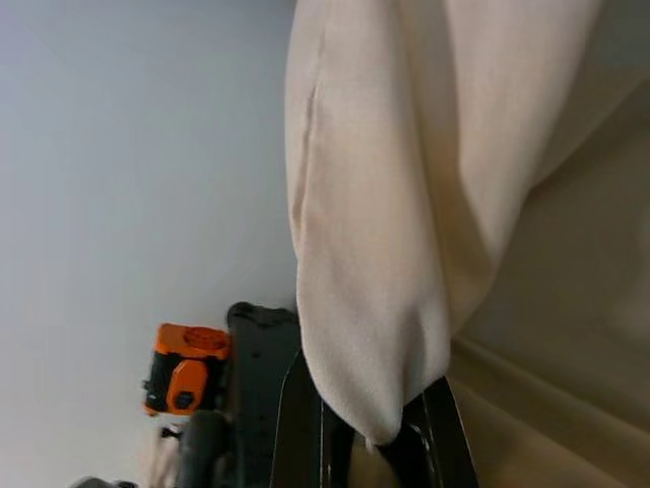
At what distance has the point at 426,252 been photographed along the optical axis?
0.067 meters

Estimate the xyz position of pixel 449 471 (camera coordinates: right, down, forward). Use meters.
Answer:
(0.019, 0.035, 0.065)

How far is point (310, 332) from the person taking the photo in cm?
6.7

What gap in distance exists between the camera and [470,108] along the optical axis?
74 millimetres

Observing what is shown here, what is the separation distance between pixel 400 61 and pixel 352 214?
0.029 m

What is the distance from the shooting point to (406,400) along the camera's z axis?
0.224 ft

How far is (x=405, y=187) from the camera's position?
2.69 inches

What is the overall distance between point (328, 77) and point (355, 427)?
0.199 feet

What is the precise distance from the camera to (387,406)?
0.216 ft

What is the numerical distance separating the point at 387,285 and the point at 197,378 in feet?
1.197

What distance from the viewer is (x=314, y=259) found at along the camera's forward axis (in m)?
0.069

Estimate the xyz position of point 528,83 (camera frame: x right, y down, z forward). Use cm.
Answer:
(3.5, -2.8, 7.2)

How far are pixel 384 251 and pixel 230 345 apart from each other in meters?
0.374

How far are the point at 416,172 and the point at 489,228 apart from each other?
17 mm

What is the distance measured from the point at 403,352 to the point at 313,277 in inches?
0.74

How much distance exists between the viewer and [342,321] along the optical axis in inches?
2.64

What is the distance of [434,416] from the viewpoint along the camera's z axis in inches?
2.59

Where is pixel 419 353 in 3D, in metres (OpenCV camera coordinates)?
(0.015, 0.018, 0.067)
